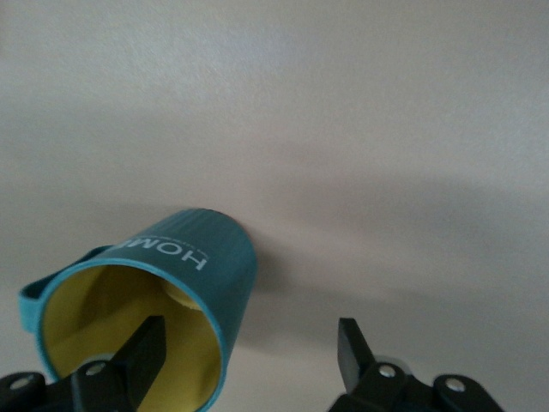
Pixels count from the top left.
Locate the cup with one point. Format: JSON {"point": [194, 257]}
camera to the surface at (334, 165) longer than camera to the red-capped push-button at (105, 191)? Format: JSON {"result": null}
